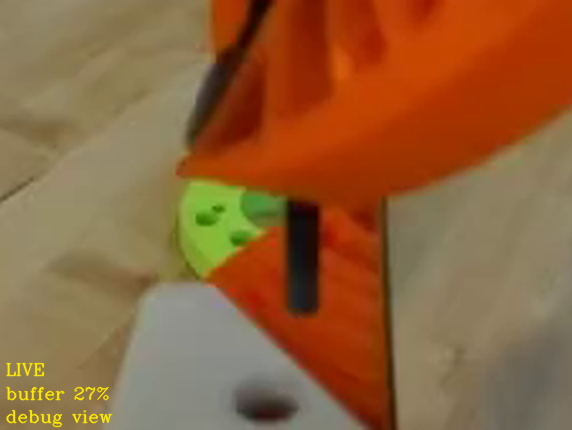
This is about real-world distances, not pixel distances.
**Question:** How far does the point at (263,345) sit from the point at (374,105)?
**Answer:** Straight line: 3.8 cm.

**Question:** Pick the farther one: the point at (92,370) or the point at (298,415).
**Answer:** The point at (92,370) sits farther back.

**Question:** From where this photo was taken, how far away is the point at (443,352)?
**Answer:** I'd estimate 37.0 cm.

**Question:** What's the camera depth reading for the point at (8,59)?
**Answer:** Looks like 51.5 cm.

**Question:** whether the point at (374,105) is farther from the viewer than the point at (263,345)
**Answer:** No.

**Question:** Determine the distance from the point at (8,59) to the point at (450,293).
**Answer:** Close to 27.6 cm.

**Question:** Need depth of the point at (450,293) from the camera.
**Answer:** Depth: 39.5 cm.

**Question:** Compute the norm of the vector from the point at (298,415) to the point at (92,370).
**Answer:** It comes to 25.6 cm.

